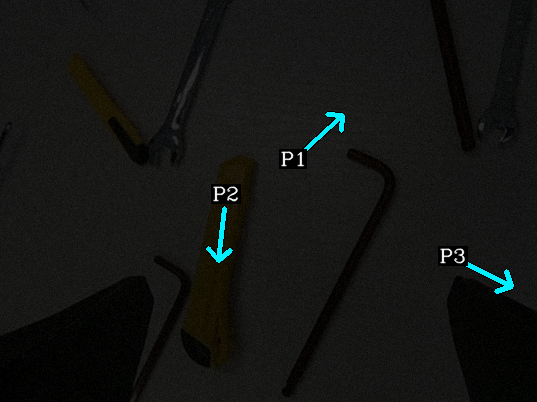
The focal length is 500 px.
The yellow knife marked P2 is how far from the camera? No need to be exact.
About 298 mm.

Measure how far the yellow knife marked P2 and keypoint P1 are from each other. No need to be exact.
About 113 mm.

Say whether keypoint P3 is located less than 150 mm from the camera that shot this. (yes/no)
No.

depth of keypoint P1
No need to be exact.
About 295 mm.

